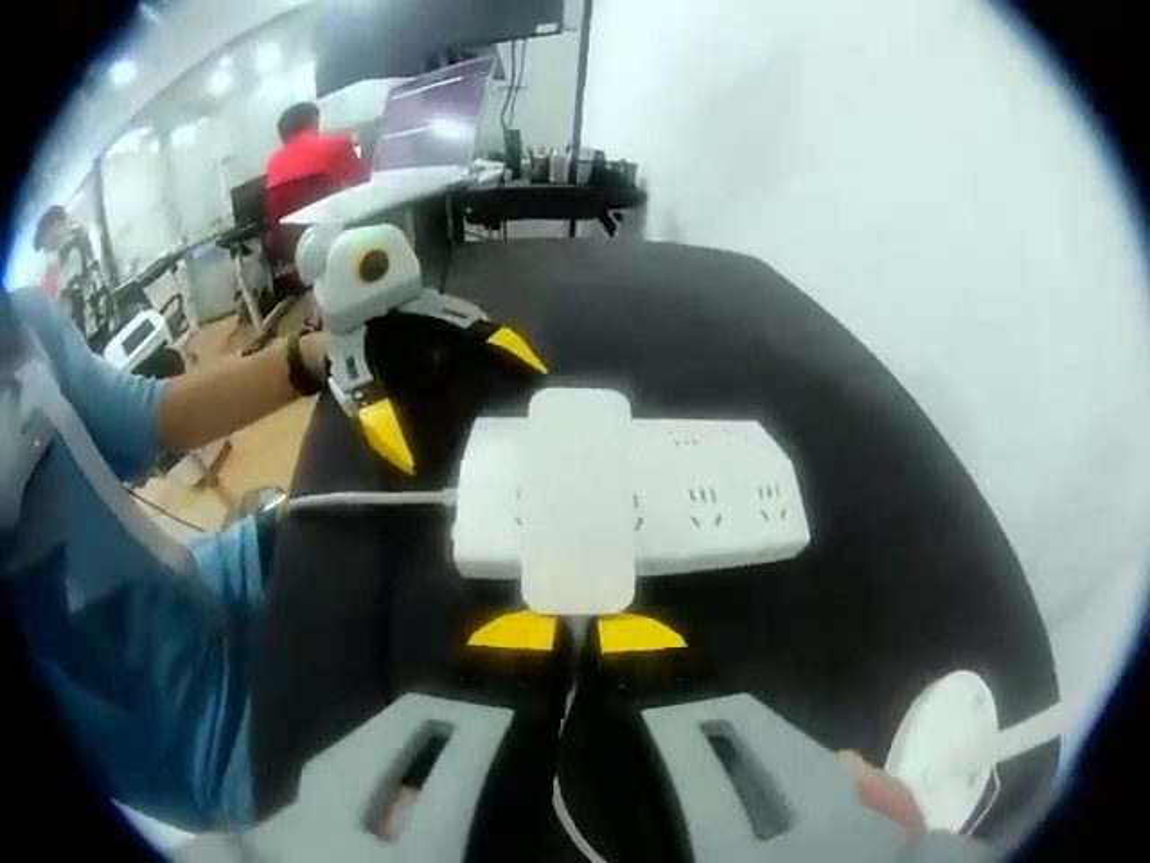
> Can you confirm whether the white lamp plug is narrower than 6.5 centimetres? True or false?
true
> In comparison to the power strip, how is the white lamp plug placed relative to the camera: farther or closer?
closer
